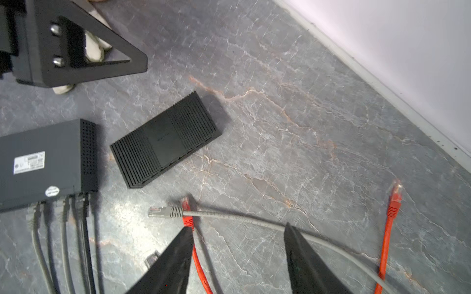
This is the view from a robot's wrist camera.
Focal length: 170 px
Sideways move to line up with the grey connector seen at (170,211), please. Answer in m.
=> left by 0.085 m
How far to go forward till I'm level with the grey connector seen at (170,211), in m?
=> 0.092 m
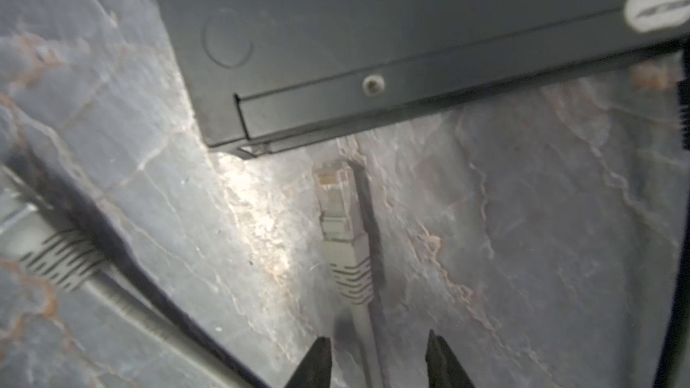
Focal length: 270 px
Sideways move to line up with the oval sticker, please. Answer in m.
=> right by 0.072 m
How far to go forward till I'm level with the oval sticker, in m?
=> 0.018 m
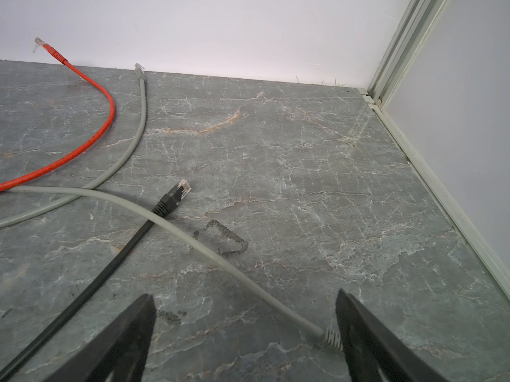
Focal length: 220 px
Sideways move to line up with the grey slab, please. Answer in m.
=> right by 0.068 m
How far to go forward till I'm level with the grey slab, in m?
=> 0.128 m
